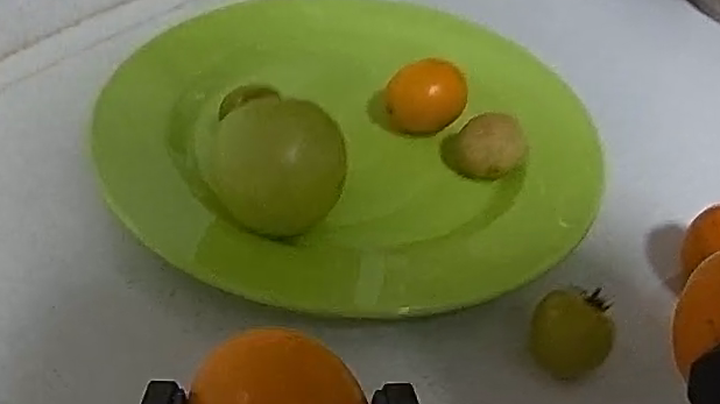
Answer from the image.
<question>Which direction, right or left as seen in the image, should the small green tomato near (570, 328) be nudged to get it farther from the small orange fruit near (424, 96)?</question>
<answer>Right</answer>
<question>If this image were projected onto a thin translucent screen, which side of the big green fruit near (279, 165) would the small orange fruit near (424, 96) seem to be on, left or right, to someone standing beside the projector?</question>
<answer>Right</answer>
